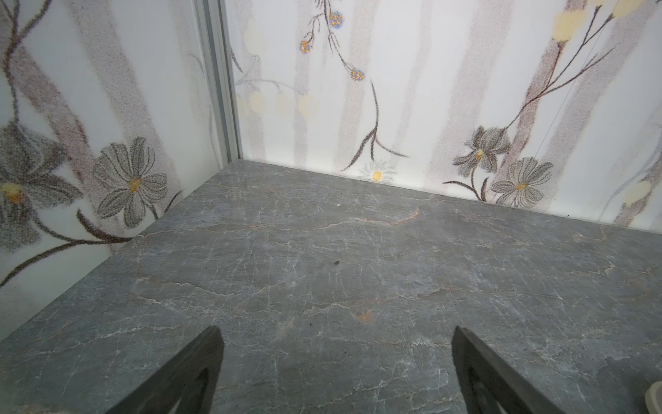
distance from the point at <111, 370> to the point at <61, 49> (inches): 10.8
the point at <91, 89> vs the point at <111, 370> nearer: point at <111, 370>
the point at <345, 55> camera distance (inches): 15.4
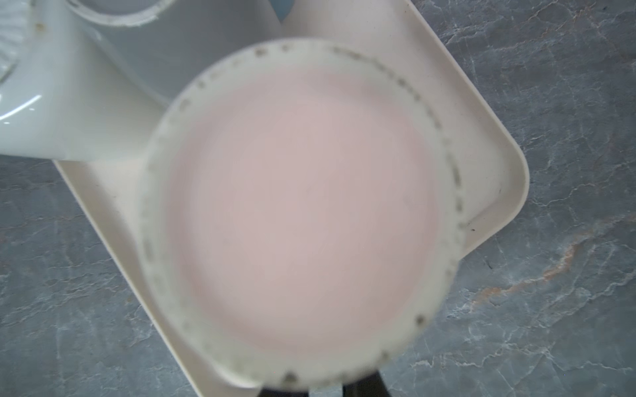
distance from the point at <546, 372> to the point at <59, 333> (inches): 14.2
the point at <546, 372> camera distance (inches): 6.1
